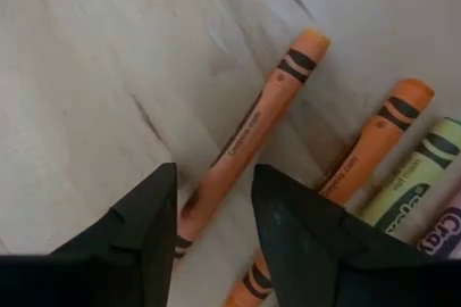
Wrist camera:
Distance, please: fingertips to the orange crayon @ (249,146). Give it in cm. My estimate: 1.6 cm.
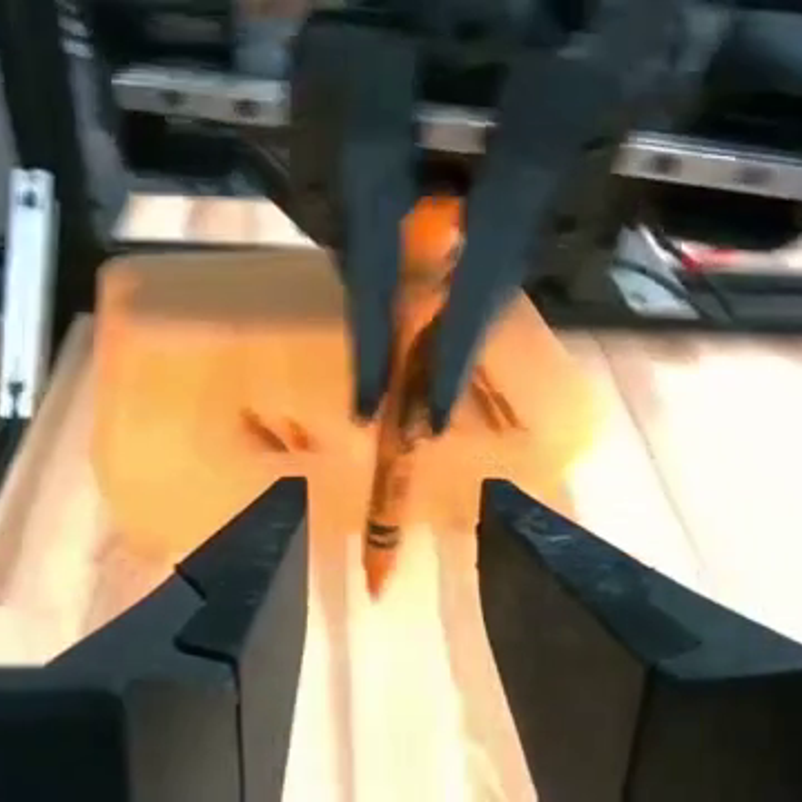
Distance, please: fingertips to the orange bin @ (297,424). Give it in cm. My estimate: 32.8 cm.
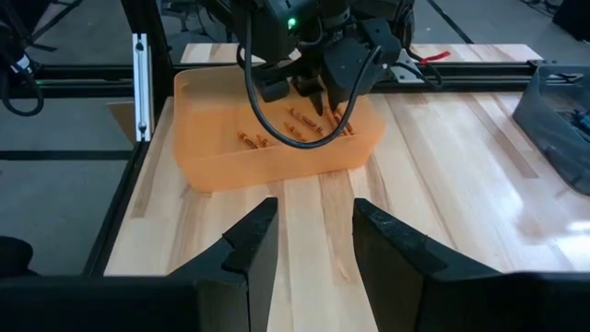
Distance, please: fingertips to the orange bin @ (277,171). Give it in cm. My estimate: 26.3 cm.
